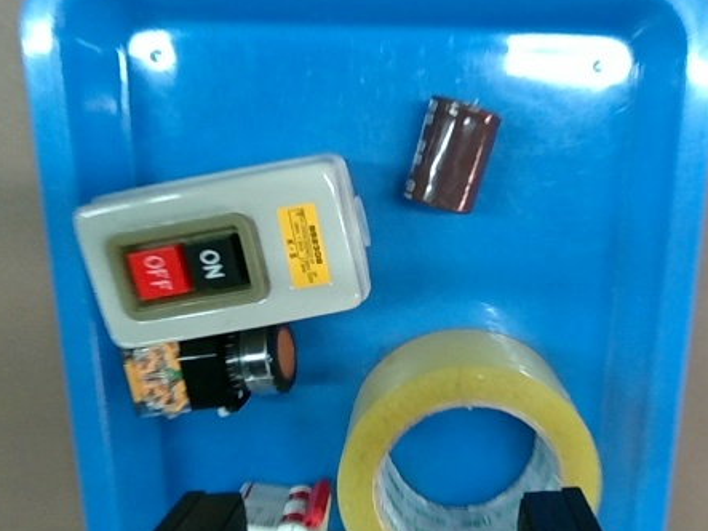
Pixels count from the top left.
The estimated depth of the spot at 251,63 from the camera is 268 mm.
Seen from the camera, the spot at 210,136 lies further off than the spot at 298,283 by about 42 mm.
Between the spot at 697,399 and the spot at 210,136, the distance is 257 mm.
The distance separating the spot at 251,63 and the spot at 509,171 is roughly 118 mm.
